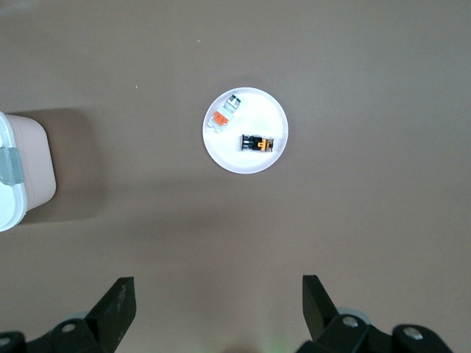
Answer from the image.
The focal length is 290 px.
Operator: Before I do anything, I need to know how wide the plate is. [cm] Reply in plain English.
Robot: The estimated width of the plate is 18.6 cm.
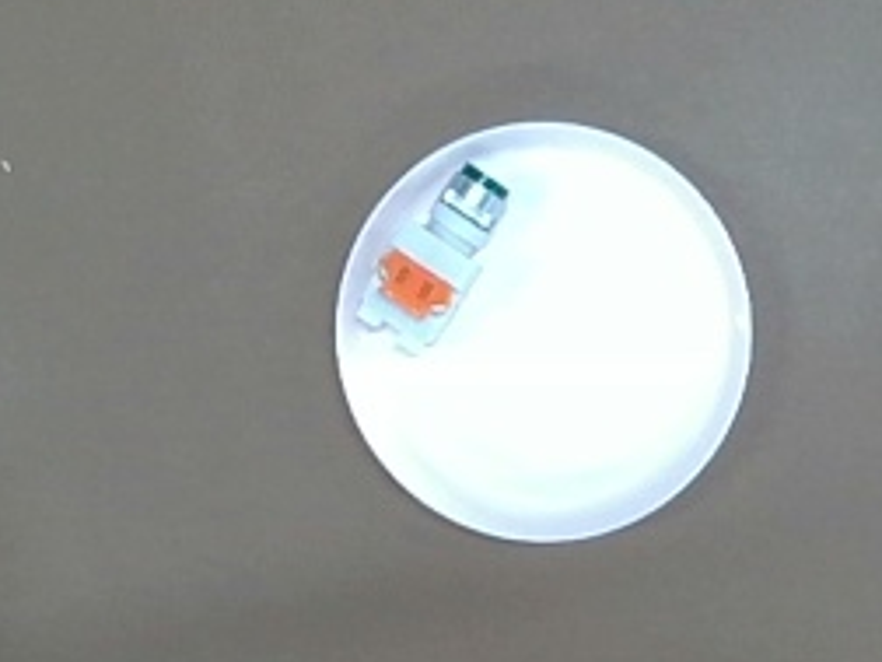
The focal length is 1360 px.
Operator: Before I do anything, I need to know how wide the small round white plate is. [cm] Reply in plain English.
Robot: The estimated width of the small round white plate is 18.4 cm.
